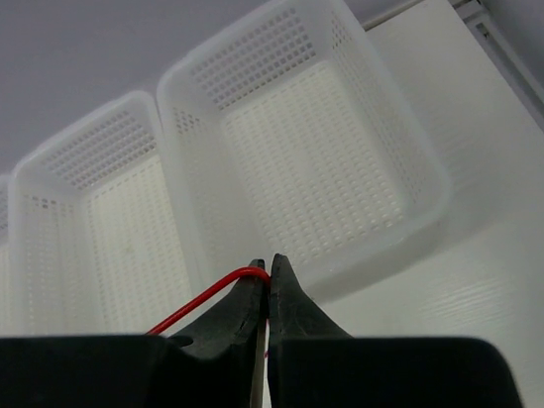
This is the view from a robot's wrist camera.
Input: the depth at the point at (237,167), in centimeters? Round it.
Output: 56 centimeters
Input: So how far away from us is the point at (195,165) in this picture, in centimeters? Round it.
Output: 50 centimeters
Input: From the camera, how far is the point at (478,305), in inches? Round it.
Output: 16 inches
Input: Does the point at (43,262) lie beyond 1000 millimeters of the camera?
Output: no
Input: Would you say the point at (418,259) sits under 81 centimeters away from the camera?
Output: yes
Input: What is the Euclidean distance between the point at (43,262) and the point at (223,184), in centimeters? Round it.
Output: 28 centimeters
